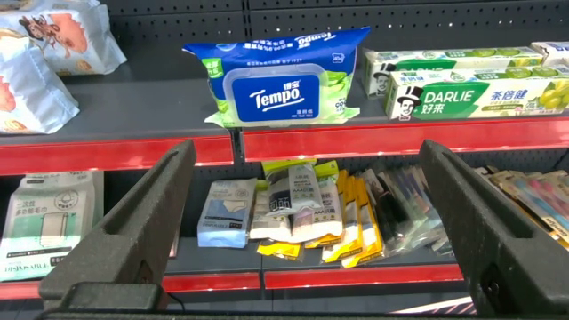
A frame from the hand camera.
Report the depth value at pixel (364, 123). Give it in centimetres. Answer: About 36.9cm
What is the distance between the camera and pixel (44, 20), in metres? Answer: About 0.436m
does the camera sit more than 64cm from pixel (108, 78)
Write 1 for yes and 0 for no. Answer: 0
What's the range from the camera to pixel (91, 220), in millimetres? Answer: About 714mm
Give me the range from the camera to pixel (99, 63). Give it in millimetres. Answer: About 488mm
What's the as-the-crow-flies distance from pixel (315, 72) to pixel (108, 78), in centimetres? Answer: About 37.5cm
